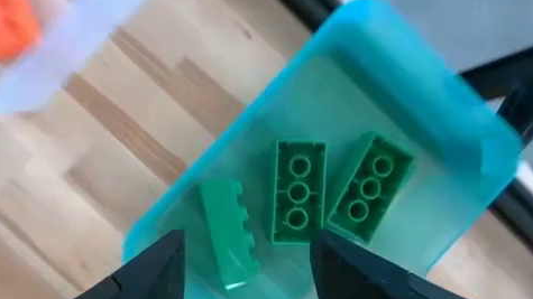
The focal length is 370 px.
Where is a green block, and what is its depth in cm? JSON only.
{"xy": [299, 179], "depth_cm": 22.5}
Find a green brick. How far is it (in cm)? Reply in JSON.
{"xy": [227, 214], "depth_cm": 20.9}
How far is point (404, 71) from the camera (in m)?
0.208
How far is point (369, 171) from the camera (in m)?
0.226
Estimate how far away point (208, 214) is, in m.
0.209
